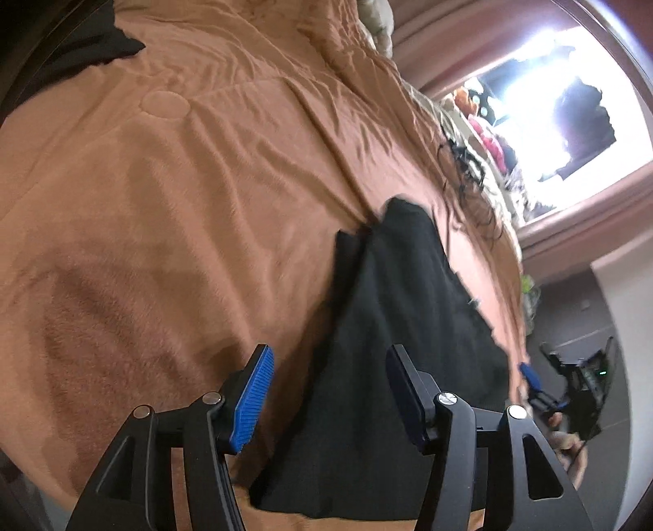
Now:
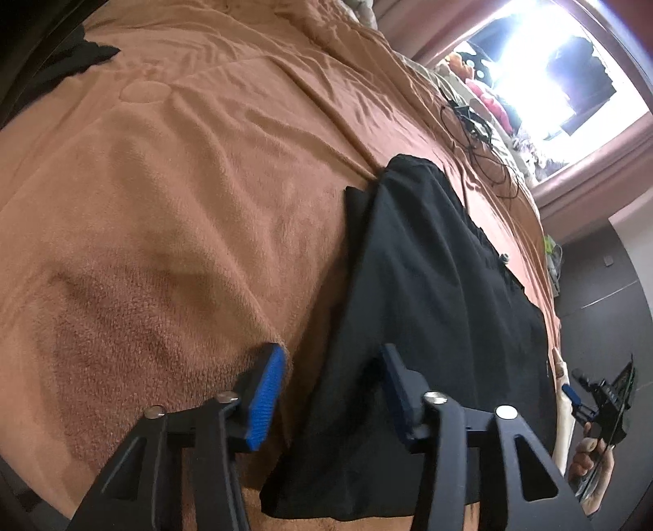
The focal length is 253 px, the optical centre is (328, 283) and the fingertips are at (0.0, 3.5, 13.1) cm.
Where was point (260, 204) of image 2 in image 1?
[262, 247]
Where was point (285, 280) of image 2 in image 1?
[277, 319]
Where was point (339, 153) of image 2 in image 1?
[336, 195]
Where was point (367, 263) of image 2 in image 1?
[353, 307]
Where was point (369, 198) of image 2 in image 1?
[359, 245]
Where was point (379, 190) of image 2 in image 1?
[370, 237]
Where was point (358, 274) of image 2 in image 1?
[342, 317]
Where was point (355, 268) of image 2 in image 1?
[338, 312]
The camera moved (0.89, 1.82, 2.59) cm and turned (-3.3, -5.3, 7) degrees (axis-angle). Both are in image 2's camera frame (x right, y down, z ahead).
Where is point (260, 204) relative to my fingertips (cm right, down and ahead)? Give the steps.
Match in image 1: (262, 247)
Lens distortion: too large to triangulate
Depth ~ 14.8 cm
Right of the camera ~ -4.2 cm
Down from the camera ~ -4.9 cm
From the fingertips = (right, down, depth) - fingertips = (-4.2, -4.9, 14.8) - (0.0, 3.5, 13.1) = (-4.2, -8.4, 1.7) cm
Between the fingers? no
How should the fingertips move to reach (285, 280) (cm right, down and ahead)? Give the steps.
Match in image 1: (277, 319)
Lens distortion: small
With the camera's turn undone = (277, 319) rotated by (3.3, 5.3, -7) degrees = (305, 308)
Shift in y = 308 - 280 = 28 px
Pixels from centre = 308 - 283 = 25 px
Depth = (focal length * move down - pixels from centre * move ahead) / shift = (253 * 1.82 - 25 * 2.59) / 28 = (460.46 - 64.75) / 28 = 395.71 / 28 = 14.1 cm
Right of the camera = (x - centre x) * depth / focal length = (285 - 328) * 14.1 / 253 = -2.4 cm
Down from the camera = (y - centre y) * depth / focal length = (280 - 283) * 14.1 / 253 = -0.2 cm
From the fingertips = (right, down, depth) - fingertips = (-2.4, -0.2, 14.1) - (0.0, 3.5, 13.1) = (-2.4, -3.7, 1.0) cm
Between the fingers? no
